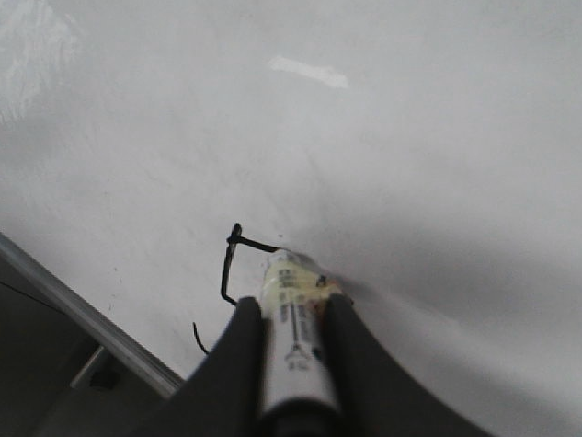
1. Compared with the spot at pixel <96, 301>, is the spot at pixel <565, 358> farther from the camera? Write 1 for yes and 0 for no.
0
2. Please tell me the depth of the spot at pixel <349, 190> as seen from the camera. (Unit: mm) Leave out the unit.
170
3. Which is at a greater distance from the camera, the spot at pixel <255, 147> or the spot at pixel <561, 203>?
spot at pixel <255, 147>
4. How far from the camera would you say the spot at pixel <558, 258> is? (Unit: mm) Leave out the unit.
136
